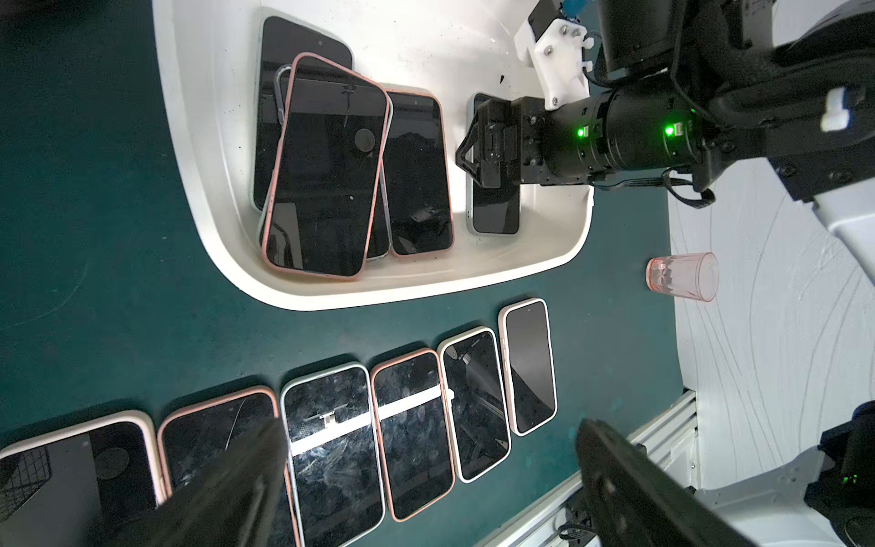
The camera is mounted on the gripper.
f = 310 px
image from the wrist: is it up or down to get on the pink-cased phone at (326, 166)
Up.
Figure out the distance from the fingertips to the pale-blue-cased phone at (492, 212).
11.2 inches.
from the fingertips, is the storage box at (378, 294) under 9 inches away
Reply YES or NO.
YES.
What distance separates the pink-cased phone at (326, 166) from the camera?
8.7 inches.
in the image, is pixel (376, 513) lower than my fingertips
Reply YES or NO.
YES.
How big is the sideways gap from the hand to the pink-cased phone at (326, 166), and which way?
Left 3.0 inches.
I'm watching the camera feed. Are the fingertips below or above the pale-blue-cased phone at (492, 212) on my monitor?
Below.
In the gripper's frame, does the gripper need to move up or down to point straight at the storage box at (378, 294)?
Down.
